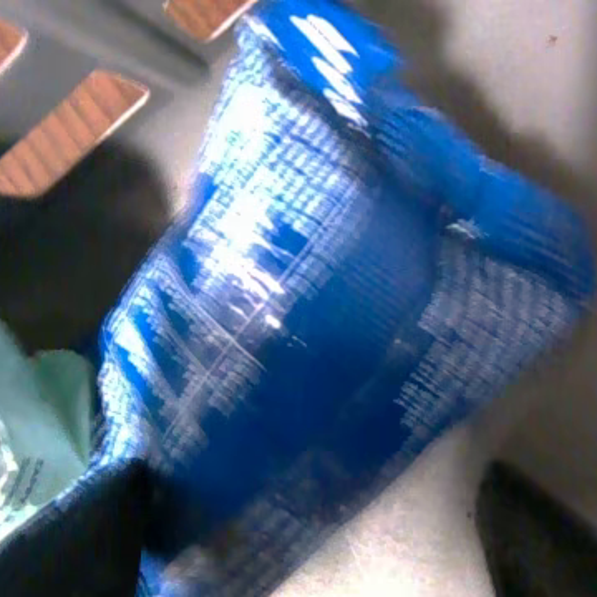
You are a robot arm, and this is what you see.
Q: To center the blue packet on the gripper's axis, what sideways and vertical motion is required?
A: 0.3 inches right, 1.8 inches up
